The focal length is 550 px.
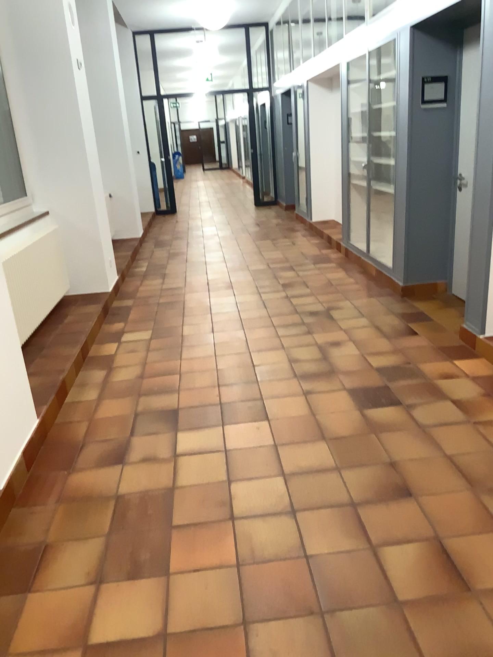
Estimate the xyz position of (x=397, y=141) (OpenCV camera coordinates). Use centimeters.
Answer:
(129, -153, 464)

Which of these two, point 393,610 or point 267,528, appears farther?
point 267,528

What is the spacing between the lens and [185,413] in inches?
122

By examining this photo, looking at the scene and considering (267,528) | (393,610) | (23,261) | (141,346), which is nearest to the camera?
(393,610)

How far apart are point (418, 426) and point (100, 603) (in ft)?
5.58

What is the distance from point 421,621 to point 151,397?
2036 millimetres

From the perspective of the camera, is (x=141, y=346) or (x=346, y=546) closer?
(x=346, y=546)

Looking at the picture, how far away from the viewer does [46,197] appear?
4.81 m

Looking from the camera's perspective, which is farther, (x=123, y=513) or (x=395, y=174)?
(x=395, y=174)

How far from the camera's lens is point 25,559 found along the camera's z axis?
2080 mm

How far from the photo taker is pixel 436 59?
433cm

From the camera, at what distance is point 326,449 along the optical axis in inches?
104

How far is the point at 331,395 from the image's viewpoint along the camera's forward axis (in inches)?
125

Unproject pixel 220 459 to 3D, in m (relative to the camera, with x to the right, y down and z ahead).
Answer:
(-0.12, 0.66, 2.63)

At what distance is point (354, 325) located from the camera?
13.9 ft

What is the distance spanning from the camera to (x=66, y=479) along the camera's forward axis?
2.56 metres

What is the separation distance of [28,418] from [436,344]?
2.65m

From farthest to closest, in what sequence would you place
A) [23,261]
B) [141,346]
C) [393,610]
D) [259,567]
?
[141,346] → [23,261] → [259,567] → [393,610]

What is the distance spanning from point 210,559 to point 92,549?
0.47 m

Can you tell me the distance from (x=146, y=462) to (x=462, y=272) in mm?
3123

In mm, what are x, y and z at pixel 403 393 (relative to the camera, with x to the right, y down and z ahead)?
(903, 409, 3137)

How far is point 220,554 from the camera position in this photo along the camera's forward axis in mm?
2033

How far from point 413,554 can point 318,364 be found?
5.77ft
